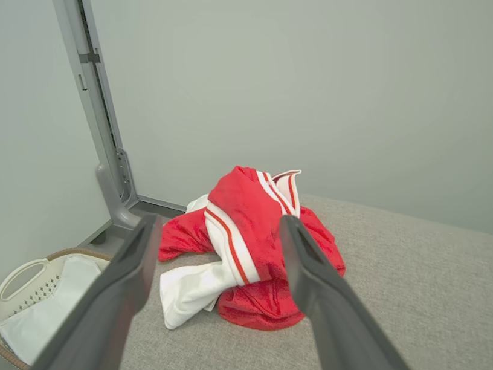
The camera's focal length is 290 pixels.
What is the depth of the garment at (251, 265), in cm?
26.3
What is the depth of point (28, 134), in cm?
57.9
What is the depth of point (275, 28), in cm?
53.0
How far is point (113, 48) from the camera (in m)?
0.70
